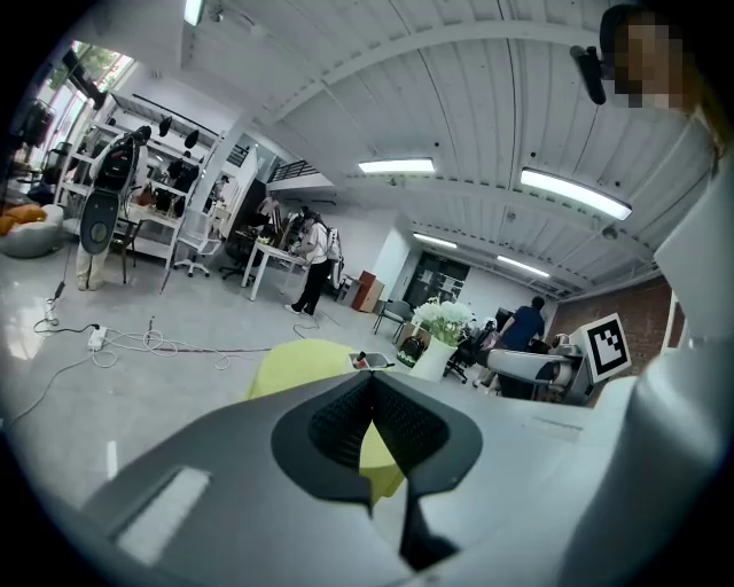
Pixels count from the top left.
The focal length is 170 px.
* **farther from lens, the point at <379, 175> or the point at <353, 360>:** The point at <379, 175>
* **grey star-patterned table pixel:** Grey star-patterned table not found
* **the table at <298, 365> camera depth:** 45 cm
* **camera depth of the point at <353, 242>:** 464 cm
